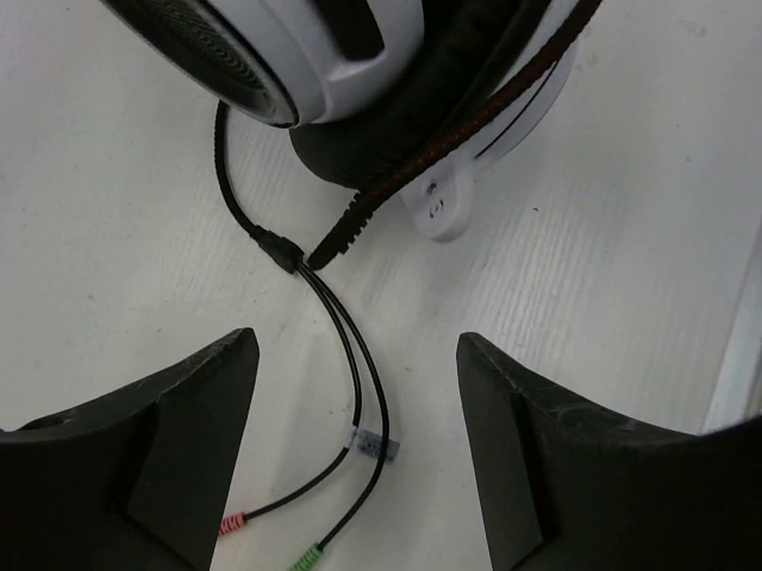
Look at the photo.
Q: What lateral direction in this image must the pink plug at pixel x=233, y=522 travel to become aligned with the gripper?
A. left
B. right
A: B.
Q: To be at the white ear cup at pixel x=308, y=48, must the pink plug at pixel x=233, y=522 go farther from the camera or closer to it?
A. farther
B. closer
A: B.
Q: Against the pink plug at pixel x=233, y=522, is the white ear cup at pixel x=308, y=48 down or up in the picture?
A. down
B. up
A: B.
